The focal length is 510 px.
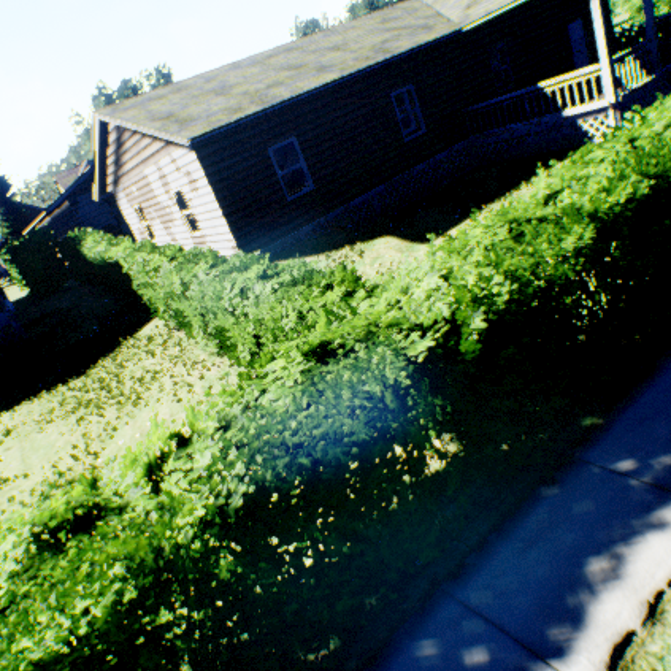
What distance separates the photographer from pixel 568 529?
428cm

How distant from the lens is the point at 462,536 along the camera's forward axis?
4548 mm

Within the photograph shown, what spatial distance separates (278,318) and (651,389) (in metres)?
4.56

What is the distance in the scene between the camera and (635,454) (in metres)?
4.74

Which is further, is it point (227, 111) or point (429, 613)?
point (227, 111)

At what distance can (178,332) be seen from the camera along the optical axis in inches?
478

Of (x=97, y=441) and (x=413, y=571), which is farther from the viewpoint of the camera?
(x=97, y=441)

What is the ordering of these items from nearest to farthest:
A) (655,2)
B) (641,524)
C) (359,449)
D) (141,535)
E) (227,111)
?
1. (141,535)
2. (359,449)
3. (641,524)
4. (227,111)
5. (655,2)

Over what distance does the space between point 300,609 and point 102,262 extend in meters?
15.5

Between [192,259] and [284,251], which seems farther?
[284,251]

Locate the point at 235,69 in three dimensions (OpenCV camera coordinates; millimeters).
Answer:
(-3586, -9392, 17493)

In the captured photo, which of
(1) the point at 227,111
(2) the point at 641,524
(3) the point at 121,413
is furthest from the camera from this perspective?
(1) the point at 227,111

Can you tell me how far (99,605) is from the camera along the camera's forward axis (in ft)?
9.16

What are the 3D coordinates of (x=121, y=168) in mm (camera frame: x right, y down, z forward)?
(-8221, -6371, 18576)

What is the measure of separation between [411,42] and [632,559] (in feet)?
52.5

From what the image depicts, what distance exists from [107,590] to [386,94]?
54.8 ft

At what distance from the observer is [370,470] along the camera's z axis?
12.6ft

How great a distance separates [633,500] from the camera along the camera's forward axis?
432 cm

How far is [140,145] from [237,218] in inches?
192

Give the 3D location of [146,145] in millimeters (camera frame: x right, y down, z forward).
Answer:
(-5980, -5997, 15375)

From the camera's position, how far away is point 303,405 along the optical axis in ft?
12.6

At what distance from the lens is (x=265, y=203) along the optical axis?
47.4 ft

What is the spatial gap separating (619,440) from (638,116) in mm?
4345
